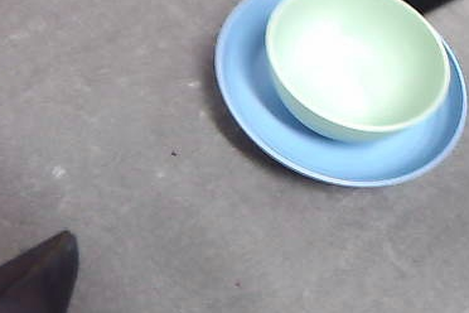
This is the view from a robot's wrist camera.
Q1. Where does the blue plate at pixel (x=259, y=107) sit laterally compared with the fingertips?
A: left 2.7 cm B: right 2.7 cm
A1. A

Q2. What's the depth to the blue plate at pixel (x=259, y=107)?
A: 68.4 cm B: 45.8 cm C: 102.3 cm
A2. B

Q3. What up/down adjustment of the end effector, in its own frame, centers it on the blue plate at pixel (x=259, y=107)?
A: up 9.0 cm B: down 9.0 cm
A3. B

